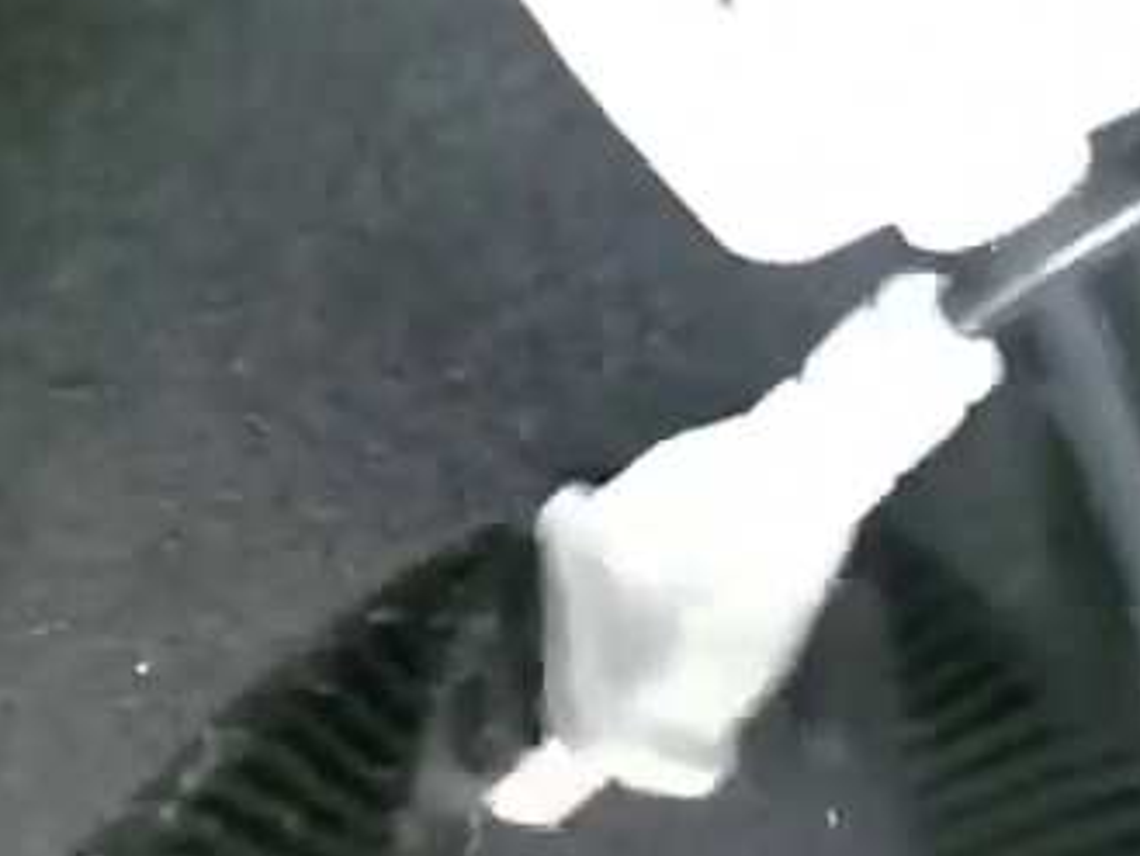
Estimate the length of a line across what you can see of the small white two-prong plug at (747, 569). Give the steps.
Actual span ≈ 1.9 cm
Endpoints: (615, 478), (821, 620)
Apparent span = √((821 − 615)² + (620 − 478)²) = 250 px
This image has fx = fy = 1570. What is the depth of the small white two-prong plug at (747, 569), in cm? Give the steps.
Distance from the camera = focal length × actual span ÷ apparent span = 1570 × 1.9 ÷ 250 = 11.9 cm
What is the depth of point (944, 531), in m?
0.12
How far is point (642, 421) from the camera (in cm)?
11.9
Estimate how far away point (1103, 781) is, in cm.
9.9
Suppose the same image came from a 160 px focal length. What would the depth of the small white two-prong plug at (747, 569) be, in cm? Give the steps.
Distance from the camera = focal length × actual span ÷ apparent span = 160 × 1.9 ÷ 250 = 1.2 cm
